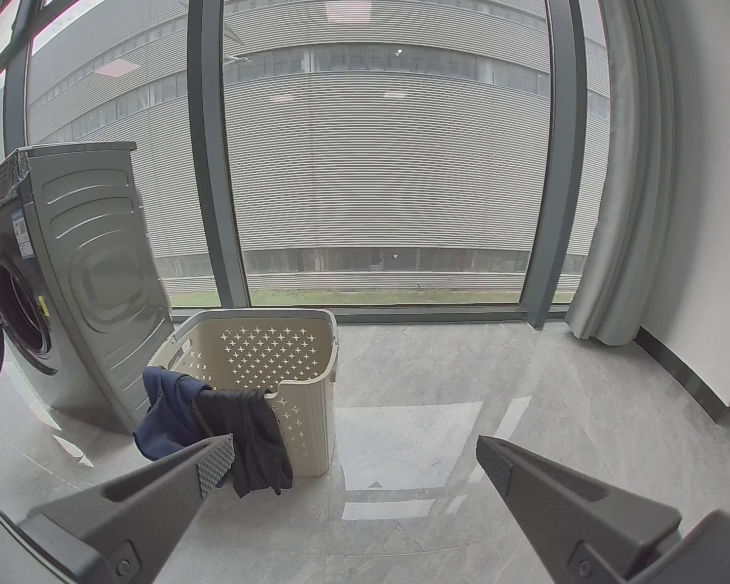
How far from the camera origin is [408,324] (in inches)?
49.25

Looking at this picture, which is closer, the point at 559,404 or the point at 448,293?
the point at 559,404

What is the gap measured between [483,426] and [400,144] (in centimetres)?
107.0

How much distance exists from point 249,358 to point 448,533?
2.189ft

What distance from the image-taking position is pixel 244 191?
3.405ft

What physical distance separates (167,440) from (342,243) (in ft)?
3.24

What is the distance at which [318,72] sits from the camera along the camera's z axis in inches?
33.46

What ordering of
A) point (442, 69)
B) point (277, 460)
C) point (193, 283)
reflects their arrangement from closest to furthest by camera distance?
point (277, 460) → point (442, 69) → point (193, 283)

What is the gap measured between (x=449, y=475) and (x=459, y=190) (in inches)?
42.06

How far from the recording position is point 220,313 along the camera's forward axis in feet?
2.01

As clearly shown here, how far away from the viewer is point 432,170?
105.0 centimetres

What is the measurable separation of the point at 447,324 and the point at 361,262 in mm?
516

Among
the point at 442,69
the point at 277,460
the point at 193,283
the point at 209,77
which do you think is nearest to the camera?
the point at 277,460

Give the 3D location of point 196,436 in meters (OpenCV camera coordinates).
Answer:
(-0.325, 0.279, 0.408)

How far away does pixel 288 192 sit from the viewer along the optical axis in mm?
1058

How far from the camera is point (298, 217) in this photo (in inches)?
43.61

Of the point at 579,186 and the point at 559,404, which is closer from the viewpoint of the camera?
the point at 559,404

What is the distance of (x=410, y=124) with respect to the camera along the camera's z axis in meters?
0.96

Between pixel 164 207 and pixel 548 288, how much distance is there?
1.87 m

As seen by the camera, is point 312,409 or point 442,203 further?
point 442,203

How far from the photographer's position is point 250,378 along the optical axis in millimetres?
706

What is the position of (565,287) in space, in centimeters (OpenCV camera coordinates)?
(110.0, -3.5, 125.1)

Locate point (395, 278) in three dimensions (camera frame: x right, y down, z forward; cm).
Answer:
(14.8, -6.5, 126.6)
